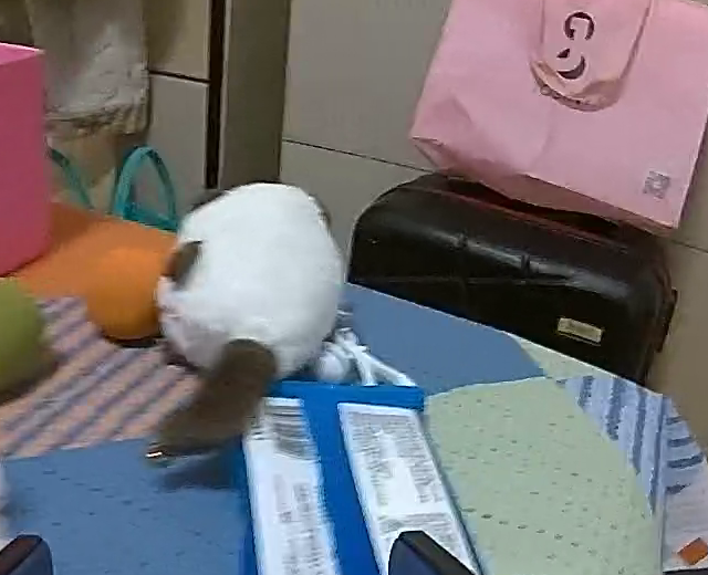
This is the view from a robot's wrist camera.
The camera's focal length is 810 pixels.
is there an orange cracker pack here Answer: Nope.
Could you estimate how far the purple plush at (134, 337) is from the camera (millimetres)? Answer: No purple plush visible.
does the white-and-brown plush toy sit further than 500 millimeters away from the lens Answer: Nope.
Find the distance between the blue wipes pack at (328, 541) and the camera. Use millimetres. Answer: 230
